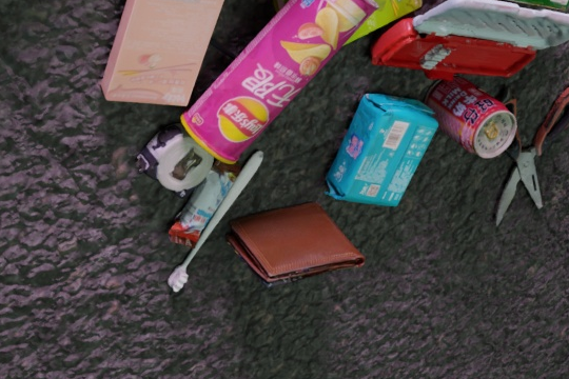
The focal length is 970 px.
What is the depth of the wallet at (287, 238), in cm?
105.0
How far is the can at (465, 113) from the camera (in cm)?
110.4
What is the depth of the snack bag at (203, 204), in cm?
101.4
